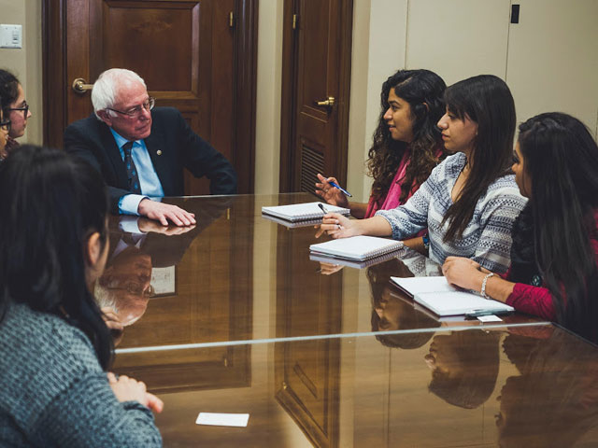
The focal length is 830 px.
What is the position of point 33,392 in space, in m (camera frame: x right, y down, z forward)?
(-0.34, 0.21, 1.05)

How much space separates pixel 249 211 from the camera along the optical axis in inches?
121

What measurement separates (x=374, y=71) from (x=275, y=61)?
1.23 metres

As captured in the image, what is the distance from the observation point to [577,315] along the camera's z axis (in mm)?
1869

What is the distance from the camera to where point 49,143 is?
189 inches

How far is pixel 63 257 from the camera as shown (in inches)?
43.4

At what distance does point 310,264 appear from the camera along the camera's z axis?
235cm

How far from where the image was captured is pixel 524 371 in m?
1.57

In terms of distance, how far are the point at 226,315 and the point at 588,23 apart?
3064 millimetres

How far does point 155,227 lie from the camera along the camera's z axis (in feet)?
9.01

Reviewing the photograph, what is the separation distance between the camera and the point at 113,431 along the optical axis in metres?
1.05

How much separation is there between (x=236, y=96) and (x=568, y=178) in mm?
3364

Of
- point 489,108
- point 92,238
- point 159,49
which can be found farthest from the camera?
point 159,49

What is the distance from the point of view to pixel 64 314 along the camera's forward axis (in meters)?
1.15

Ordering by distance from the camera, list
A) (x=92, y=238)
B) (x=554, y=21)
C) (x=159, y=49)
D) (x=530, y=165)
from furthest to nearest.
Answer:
(x=159, y=49), (x=554, y=21), (x=530, y=165), (x=92, y=238)

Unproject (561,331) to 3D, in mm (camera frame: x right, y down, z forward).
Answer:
(574, 236, 1814)

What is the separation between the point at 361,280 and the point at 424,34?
2132 millimetres

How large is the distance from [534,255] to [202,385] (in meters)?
0.99

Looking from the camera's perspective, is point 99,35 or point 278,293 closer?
point 278,293

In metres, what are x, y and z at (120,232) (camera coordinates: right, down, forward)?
(-0.57, 0.03, 2.62)

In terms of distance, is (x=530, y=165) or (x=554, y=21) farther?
(x=554, y=21)

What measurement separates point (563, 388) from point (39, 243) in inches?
37.4

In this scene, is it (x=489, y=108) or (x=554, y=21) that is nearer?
(x=489, y=108)
